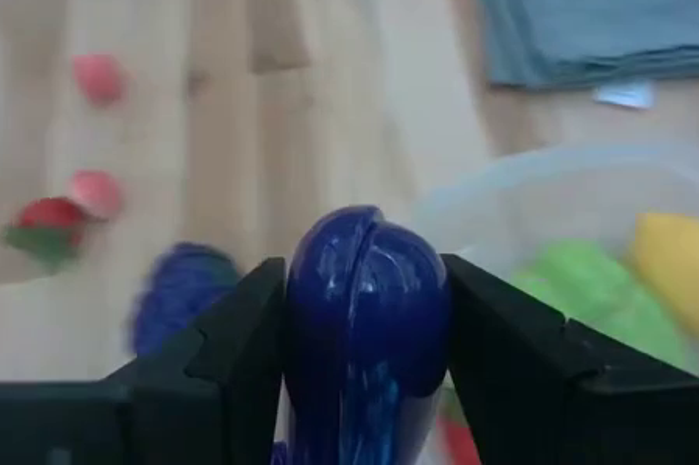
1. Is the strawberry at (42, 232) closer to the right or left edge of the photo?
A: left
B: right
A
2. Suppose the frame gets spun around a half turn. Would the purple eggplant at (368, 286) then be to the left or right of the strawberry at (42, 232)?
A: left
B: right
A
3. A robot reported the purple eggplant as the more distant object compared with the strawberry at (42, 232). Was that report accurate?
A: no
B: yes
A
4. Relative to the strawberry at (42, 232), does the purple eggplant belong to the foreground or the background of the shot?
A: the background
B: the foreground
B
